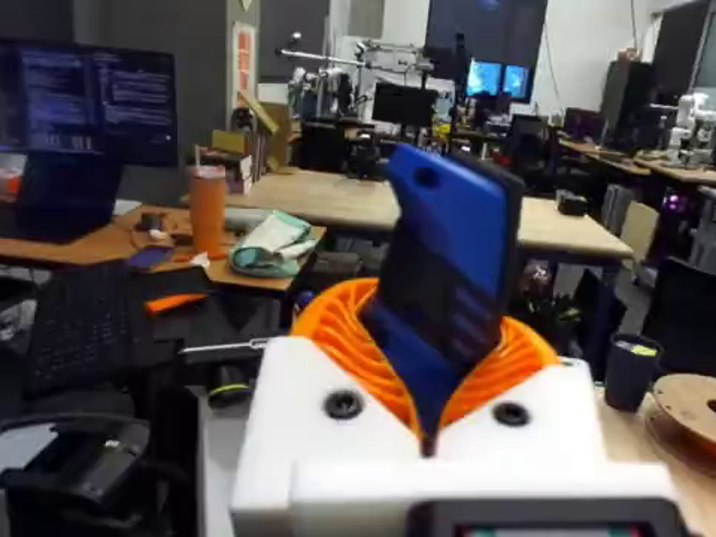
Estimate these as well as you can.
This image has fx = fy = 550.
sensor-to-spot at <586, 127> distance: 5.8 m
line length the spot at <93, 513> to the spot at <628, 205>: 4.9 m
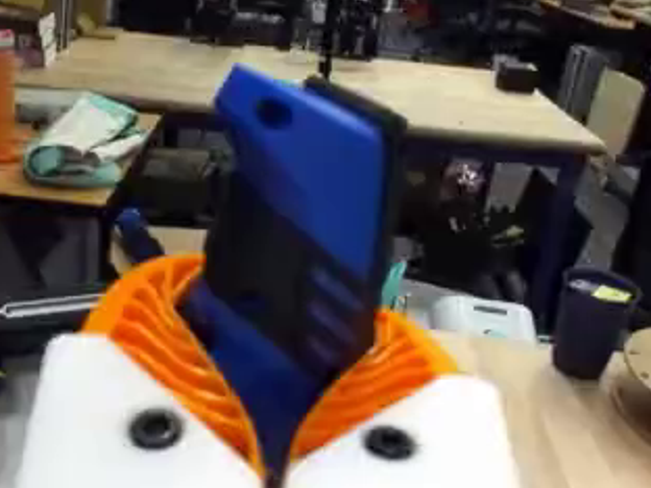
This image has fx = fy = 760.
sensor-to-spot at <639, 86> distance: 4.2 m
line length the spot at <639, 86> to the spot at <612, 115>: 0.2 m
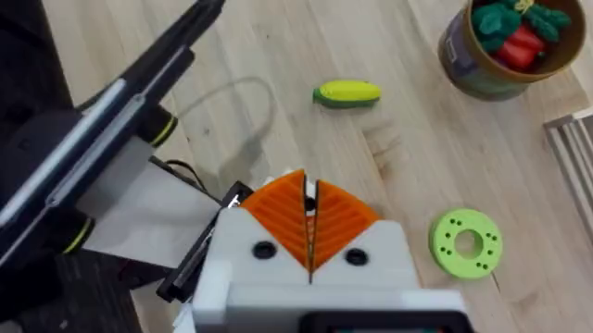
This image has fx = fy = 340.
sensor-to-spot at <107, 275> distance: 1.3 m
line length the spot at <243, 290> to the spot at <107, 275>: 1.4 m
